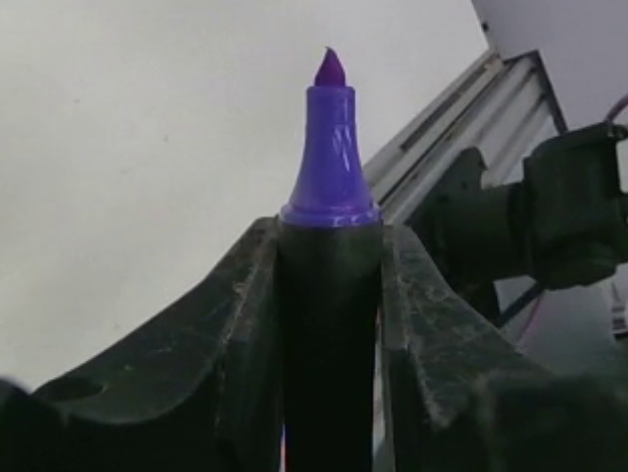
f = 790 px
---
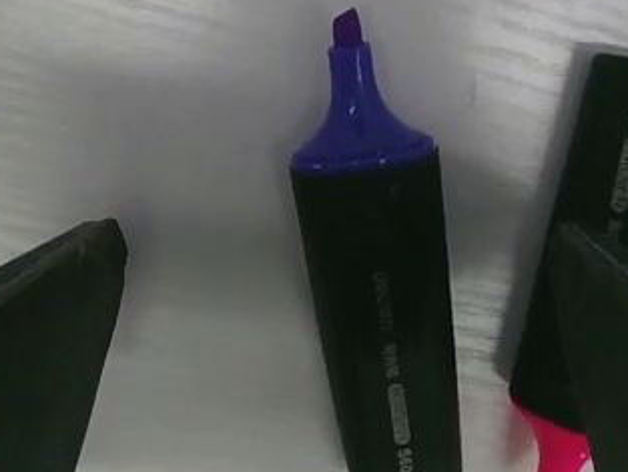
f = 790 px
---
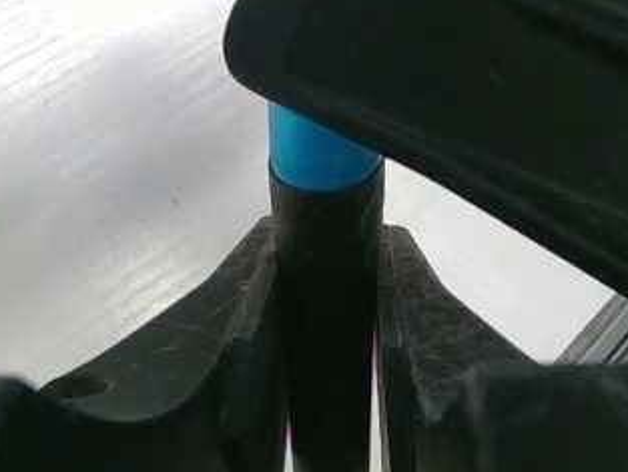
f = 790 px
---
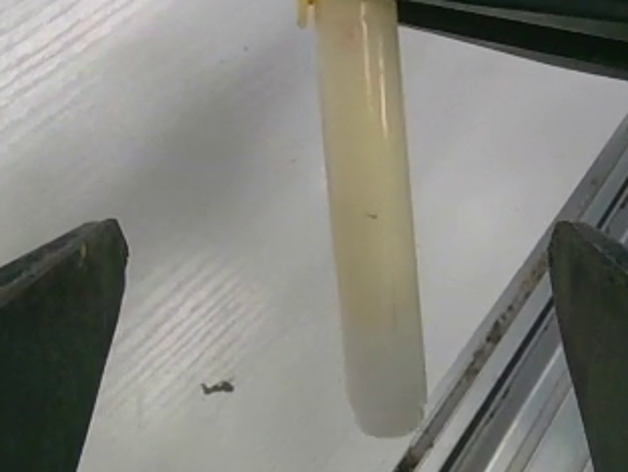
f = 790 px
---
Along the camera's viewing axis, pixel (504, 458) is 34.3 cm out.
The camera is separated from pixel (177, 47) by 28.3 cm.
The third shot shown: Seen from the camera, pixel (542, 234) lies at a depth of 8.9 cm.
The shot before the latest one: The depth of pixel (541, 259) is 34.0 cm.
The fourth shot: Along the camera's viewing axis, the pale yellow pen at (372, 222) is 13.3 cm out.
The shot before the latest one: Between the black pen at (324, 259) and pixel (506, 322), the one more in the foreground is the black pen at (324, 259).
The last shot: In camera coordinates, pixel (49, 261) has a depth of 12.2 cm.
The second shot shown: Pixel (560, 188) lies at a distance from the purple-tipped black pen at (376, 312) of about 4.3 cm.
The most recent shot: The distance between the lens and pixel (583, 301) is 12.7 cm.
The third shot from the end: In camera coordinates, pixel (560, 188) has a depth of 14.8 cm.
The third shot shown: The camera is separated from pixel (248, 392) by 8.1 cm.
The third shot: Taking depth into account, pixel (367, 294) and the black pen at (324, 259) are 1.1 cm apart.
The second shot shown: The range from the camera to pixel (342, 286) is 14.6 cm.
